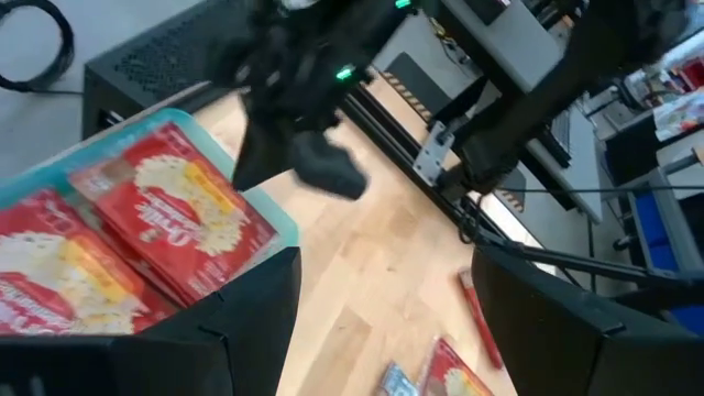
<question>How much more forward travel do the fingers need to be level with the shallow teal-green plastic tray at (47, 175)? Use centimetres. Reply in plain English.</question>
<answer>Looking down the gripper's axis, the fingertips are behind the shallow teal-green plastic tray by 16.9 centimetres.</answer>
<question>Can you tell how far the packet at (160, 193) is from the camera? Use centimetres. Reply in plain English.</question>
<answer>The packet at (160, 193) sits 32.8 centimetres from the camera.</answer>
<question>gripper to the shallow teal-green plastic tray: go left or go right? Reply in plain English.</question>
<answer>The lateral correction needed for the shallow teal-green plastic tray is to the left.</answer>
<question>Before grasping the packet at (160, 193), does the gripper need to go left? Reply YES or NO.</question>
<answer>YES</answer>
